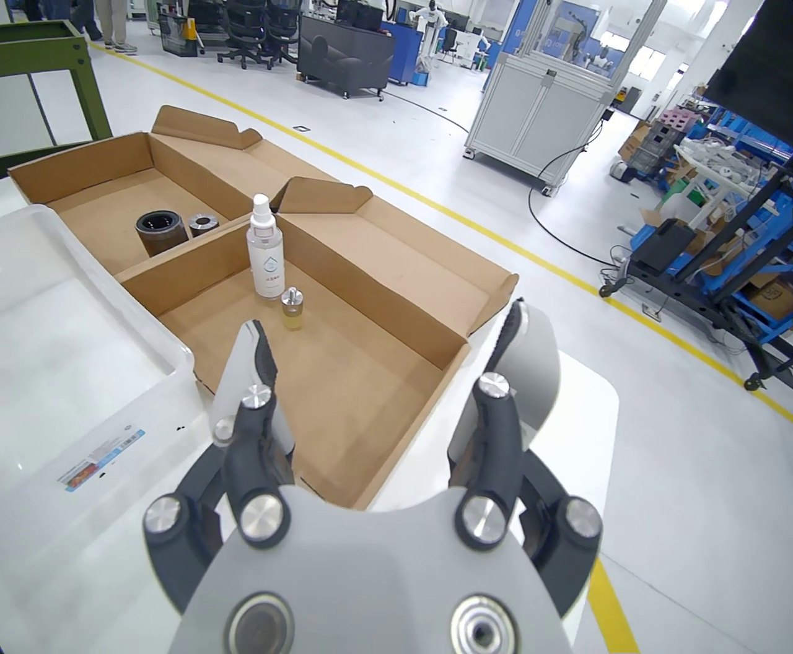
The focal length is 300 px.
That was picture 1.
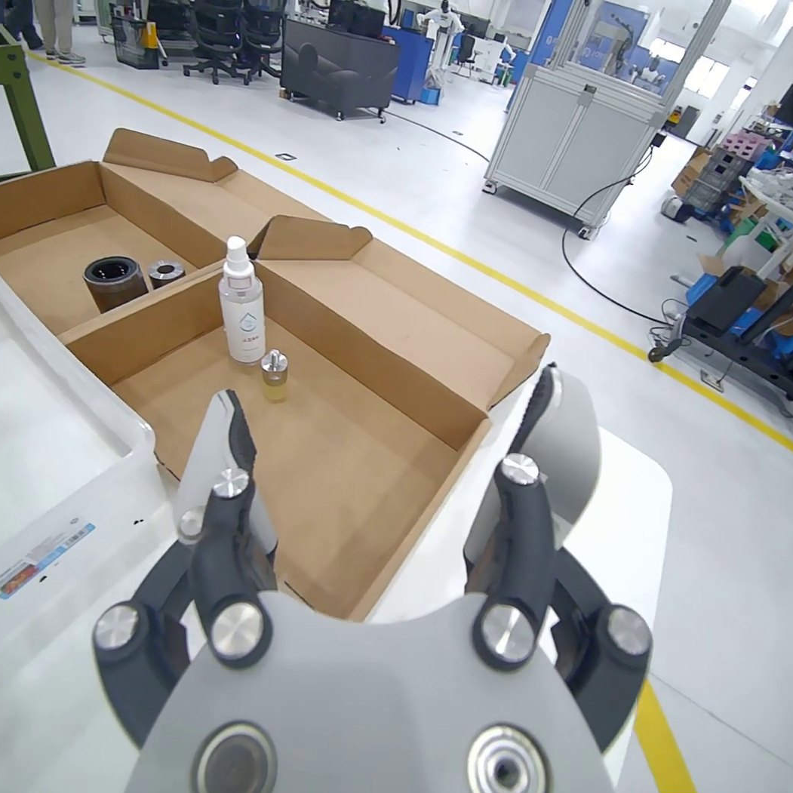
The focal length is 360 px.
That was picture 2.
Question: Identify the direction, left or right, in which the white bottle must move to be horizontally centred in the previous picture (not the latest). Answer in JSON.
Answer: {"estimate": "right"}

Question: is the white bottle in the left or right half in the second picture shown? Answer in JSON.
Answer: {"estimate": "left"}

